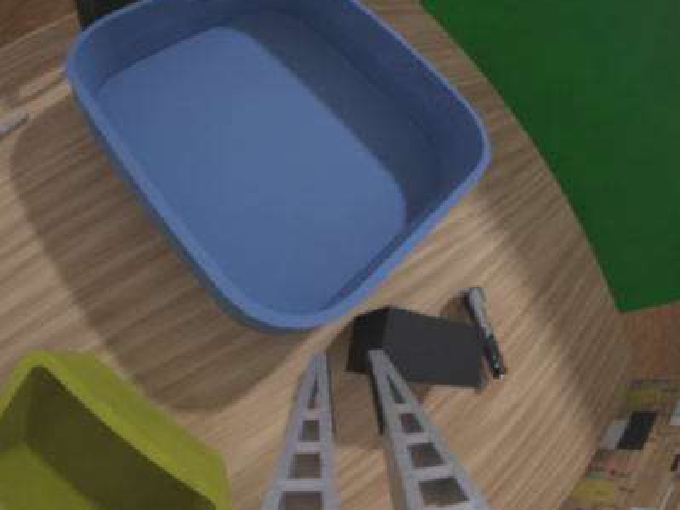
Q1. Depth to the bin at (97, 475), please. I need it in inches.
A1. Around 6.4 in.

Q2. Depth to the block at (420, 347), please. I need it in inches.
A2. Around 8.2 in.

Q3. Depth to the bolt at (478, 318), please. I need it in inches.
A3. Around 10.7 in.

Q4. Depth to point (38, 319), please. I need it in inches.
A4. Around 7.0 in.

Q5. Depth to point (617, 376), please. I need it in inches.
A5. Around 14.1 in.

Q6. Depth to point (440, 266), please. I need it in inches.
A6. Around 11.6 in.

